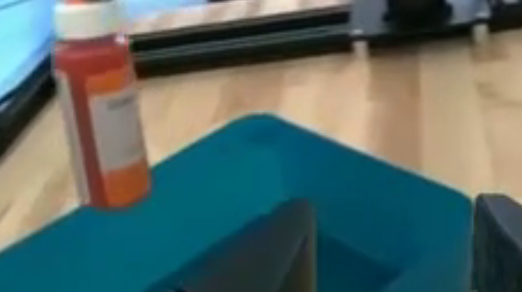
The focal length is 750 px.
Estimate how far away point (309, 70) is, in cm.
66.9
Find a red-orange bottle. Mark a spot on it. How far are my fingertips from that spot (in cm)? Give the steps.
Where the fingertips would meet: at (400, 234), depth ≈ 11.0 cm
Red-orange bottle: at (102, 109), depth ≈ 32.8 cm
Ahead = object depth − fingertip depth = 32.8 − 11.0 = 21.8 cm
Right of the fingertips ≈ -11.1 cm
Down from the fingertips ≈ -1.7 cm
Straight-line distance = √(ahead² + right² + down²) = √(21.8² + (-11.1)² + (-1.7)²) = 24.5 cm
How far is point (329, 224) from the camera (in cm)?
44.1
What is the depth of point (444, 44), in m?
0.664
